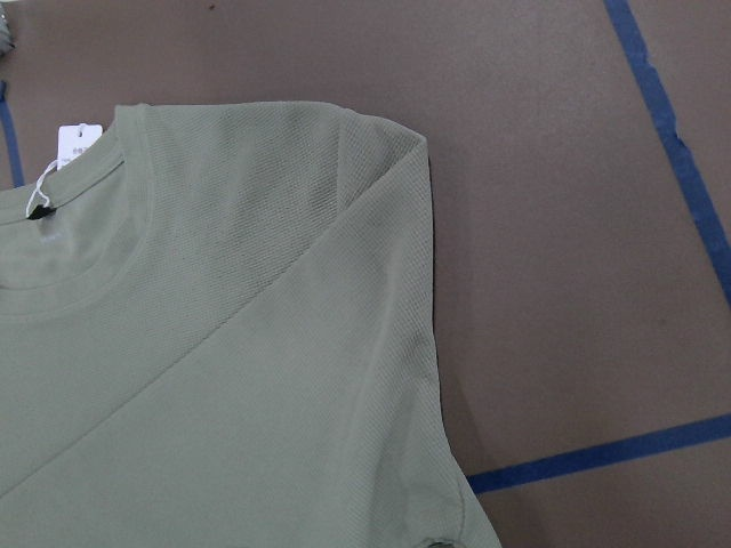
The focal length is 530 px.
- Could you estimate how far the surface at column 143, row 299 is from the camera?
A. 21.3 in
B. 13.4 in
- B.
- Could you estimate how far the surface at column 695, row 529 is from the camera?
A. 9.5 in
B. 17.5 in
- A.
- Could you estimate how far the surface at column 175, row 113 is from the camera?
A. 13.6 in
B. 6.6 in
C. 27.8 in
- A.
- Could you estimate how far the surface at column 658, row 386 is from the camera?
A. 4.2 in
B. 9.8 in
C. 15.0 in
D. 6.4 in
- B.
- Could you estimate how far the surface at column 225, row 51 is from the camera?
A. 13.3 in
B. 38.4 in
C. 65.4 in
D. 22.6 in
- A.
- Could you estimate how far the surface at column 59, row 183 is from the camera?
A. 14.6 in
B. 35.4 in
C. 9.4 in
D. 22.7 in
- A.
